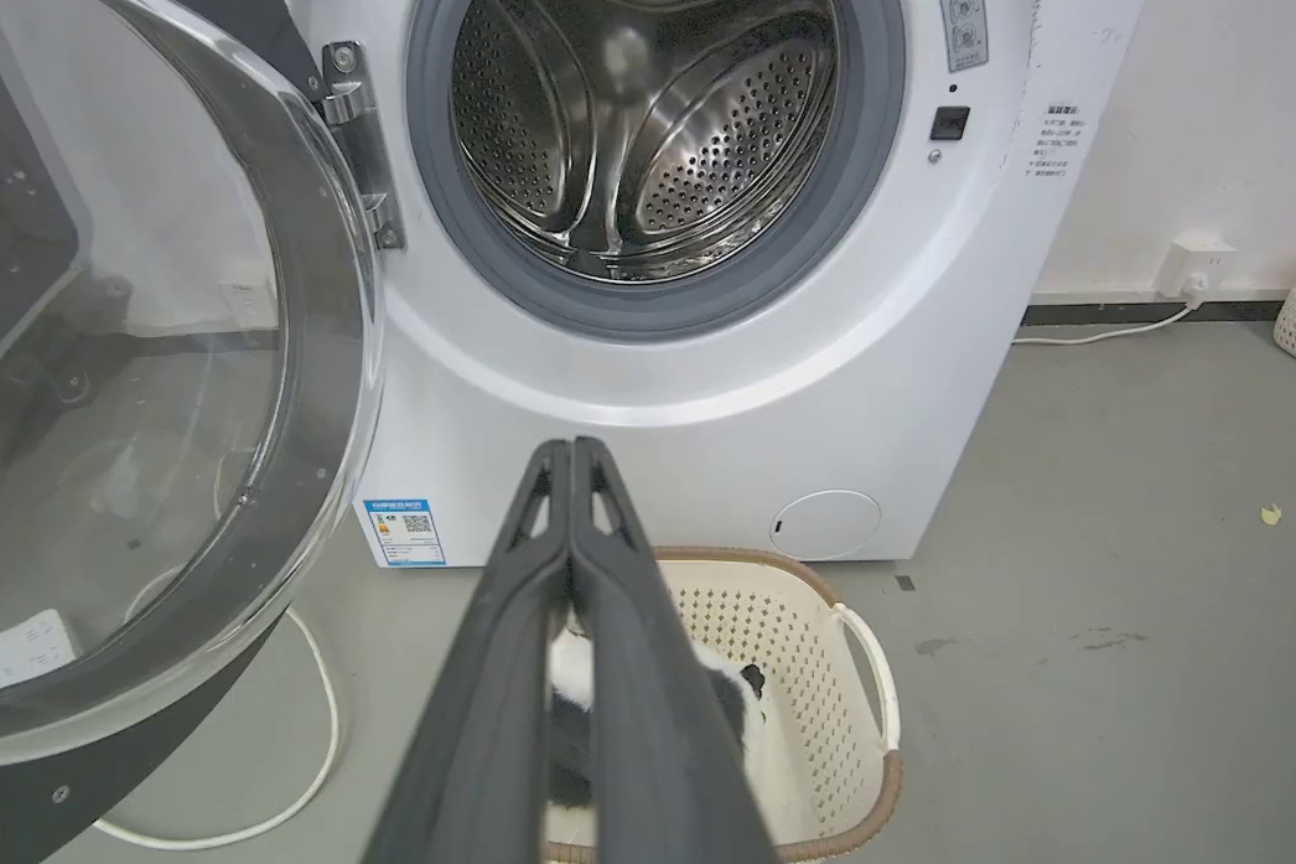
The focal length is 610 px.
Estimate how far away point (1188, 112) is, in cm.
84.4
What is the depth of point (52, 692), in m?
0.214
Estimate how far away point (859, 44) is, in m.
0.379
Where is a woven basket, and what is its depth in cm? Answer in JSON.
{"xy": [766, 614], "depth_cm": 54.7}
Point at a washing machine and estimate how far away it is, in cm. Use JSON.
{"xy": [732, 184], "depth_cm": 48.0}
